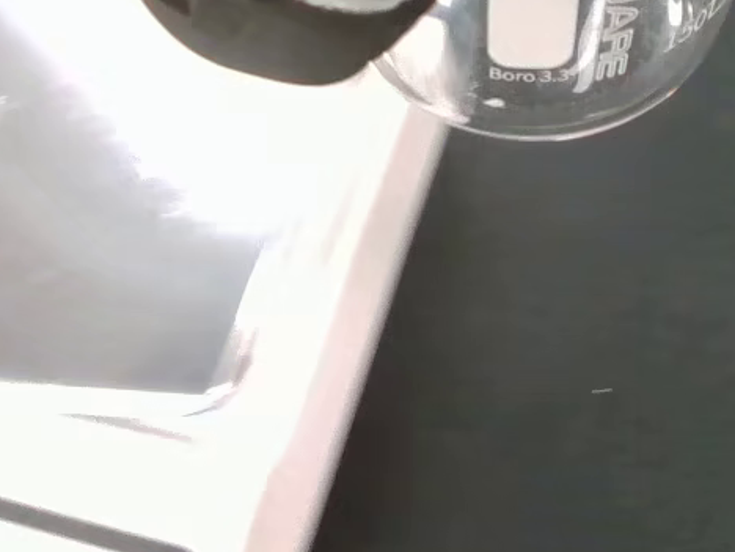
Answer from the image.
1. please estimate depth for the spot at x=148, y=463
Report lengths in meters. Roughly is fine.
approximately 0.28 metres
2. Depth of the spot at x=636, y=136 from the viewer in meters? Roughly is fine.
approximately 0.34 metres
3. nearer the camera? the spot at x=149, y=246 or the spot at x=117, y=47
the spot at x=149, y=246
